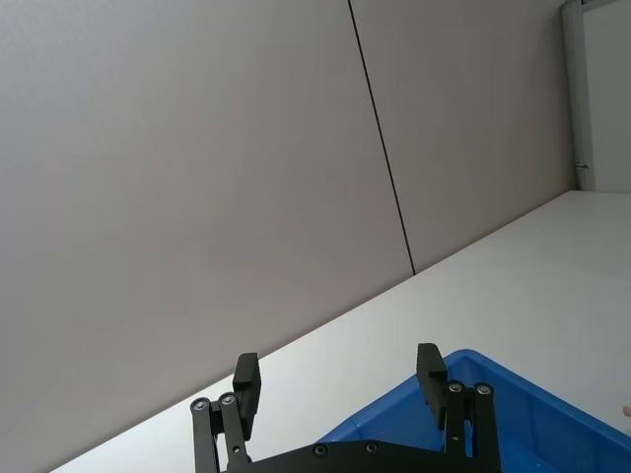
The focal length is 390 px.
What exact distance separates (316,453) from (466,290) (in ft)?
1.605

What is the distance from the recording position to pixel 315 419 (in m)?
0.408

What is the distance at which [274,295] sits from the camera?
53.8cm

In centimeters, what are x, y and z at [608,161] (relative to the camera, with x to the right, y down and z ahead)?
(53.2, -12.7, 70.1)

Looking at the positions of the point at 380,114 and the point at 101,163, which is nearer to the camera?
the point at 101,163

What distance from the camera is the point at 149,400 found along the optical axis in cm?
48.0

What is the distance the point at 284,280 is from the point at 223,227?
0.377 feet

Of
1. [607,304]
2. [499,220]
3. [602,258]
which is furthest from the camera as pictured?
[499,220]

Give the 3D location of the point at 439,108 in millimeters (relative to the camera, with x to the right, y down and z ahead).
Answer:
(194, -194, 616)

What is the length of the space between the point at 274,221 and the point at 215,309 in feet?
0.456

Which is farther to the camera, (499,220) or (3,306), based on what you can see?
(499,220)

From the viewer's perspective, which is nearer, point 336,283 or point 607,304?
point 607,304

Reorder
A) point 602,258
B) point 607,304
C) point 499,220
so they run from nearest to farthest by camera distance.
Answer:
point 607,304, point 602,258, point 499,220

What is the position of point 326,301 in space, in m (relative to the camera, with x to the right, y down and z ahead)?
(0.014, 0.104, 0.578)

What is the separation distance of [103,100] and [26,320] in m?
0.249

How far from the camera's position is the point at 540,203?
2.497 feet

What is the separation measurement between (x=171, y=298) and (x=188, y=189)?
135 mm

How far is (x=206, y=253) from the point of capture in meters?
0.488

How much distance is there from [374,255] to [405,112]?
22.4cm

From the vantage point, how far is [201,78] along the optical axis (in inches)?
18.08

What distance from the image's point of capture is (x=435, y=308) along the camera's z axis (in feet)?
1.762

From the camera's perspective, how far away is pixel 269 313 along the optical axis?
53.9 cm

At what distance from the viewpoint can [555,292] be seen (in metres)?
0.497
